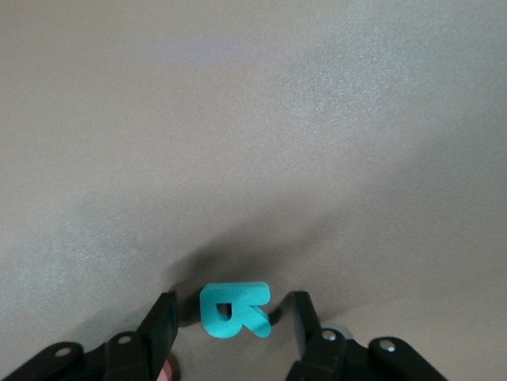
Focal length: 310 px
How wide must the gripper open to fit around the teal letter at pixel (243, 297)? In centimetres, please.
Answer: 2.9 cm.
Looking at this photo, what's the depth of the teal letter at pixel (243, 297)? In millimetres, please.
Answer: 149 mm.
